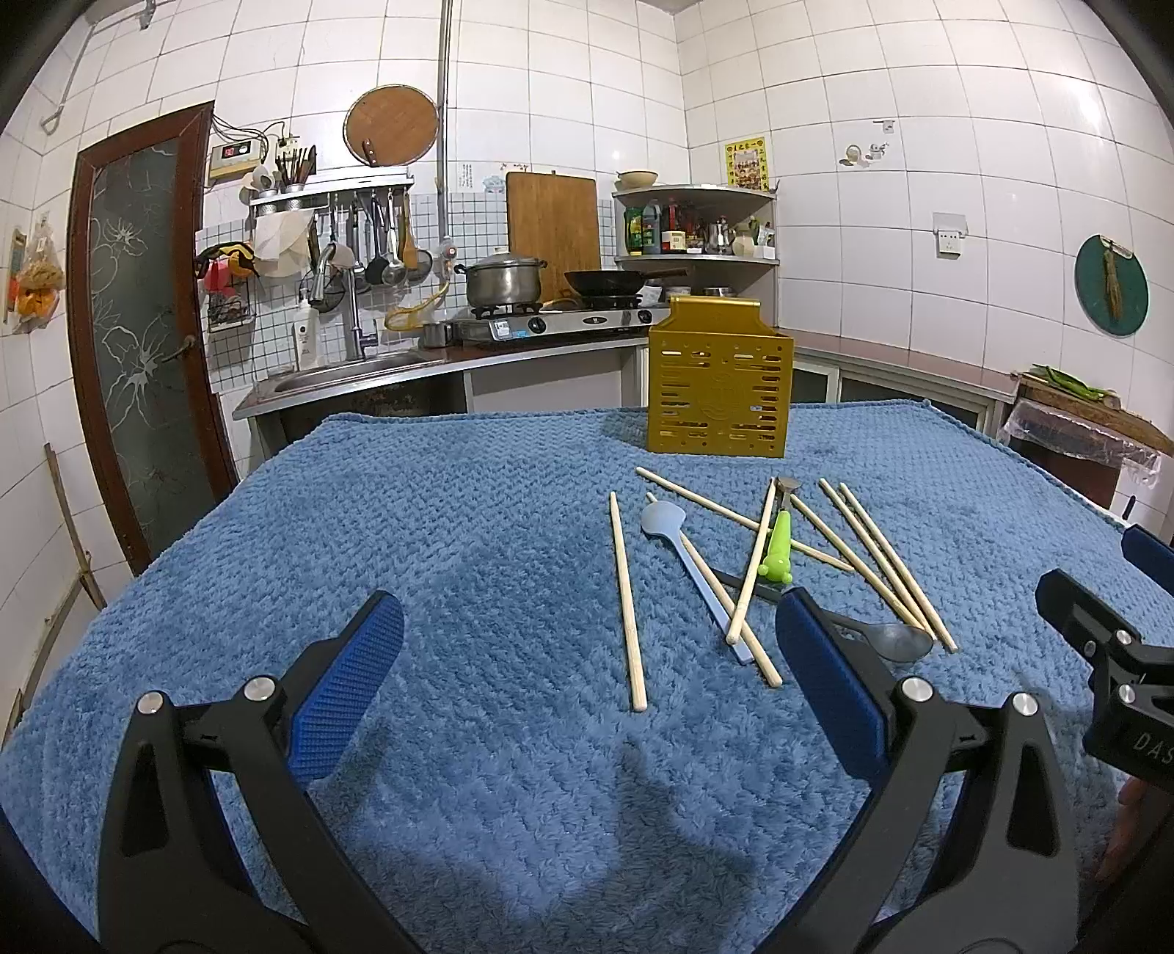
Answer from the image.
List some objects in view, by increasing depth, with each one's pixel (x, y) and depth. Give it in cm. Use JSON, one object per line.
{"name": "wooden chopstick", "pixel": [639, 698], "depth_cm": 18.5}
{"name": "dark gray ladle", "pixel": [897, 642], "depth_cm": 18.6}
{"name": "green handled peeler", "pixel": [775, 566], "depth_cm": 26.0}
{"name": "yellow utensil holder", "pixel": [720, 381], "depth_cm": 44.0}
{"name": "round wooden board", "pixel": [400, 123], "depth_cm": 120.3}
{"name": "gas stove", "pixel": [496, 328], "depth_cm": 121.2}
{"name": "steel cooking pot", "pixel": [505, 278], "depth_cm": 129.9}
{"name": "steel cooking pot", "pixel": [438, 335], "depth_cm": 148.5}
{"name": "black frying pan", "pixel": [599, 283], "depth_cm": 151.8}
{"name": "wooden cutting board", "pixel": [552, 219], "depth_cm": 168.4}

